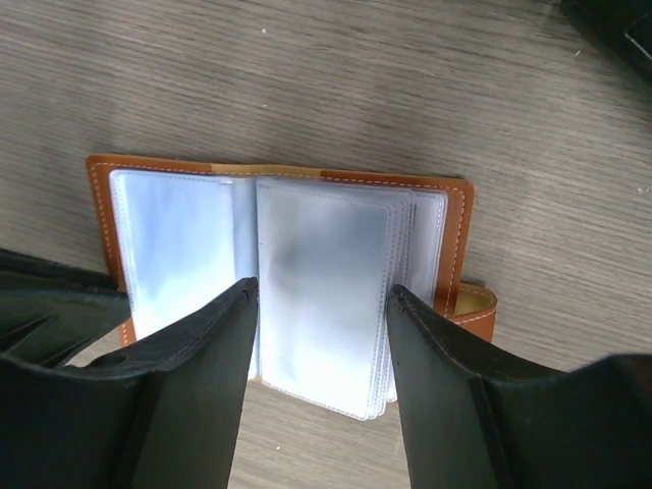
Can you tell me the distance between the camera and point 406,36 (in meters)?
0.135

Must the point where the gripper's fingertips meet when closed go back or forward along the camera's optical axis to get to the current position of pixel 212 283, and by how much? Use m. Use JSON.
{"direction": "forward", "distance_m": 0.020}

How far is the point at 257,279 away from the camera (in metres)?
0.156

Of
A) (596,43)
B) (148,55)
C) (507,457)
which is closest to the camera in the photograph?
(507,457)

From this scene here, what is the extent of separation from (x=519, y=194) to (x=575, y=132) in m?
0.027

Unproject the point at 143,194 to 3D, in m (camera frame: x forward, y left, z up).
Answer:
(0.162, 0.075, 0.020)

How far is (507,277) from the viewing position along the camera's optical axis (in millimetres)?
157

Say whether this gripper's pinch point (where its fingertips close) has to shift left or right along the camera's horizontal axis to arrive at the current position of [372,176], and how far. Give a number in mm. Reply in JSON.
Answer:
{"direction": "right", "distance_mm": 20}

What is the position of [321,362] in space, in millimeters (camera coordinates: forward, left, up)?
(167, 3, -49)

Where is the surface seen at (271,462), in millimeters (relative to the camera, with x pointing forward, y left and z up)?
(214, 30, -118)

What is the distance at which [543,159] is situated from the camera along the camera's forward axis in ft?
0.461

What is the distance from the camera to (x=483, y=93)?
13.7 cm

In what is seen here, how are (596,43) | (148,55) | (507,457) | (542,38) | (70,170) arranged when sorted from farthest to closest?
(70,170) > (148,55) > (542,38) > (596,43) > (507,457)

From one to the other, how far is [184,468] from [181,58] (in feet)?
0.454

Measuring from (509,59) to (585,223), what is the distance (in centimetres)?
6.5

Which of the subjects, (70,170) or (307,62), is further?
(70,170)

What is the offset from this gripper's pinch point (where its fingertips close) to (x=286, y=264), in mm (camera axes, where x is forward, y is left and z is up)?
(8, 13, 10)

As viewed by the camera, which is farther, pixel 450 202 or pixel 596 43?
pixel 450 202

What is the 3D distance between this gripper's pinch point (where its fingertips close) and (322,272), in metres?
0.008

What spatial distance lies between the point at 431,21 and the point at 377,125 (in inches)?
1.49

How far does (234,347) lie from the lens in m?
0.114

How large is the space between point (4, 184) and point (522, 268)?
0.231m

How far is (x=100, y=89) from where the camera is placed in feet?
0.525

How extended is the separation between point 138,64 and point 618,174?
7.18 inches

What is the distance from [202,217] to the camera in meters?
0.160

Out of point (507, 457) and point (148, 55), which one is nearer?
point (507, 457)

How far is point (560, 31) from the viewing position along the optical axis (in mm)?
127
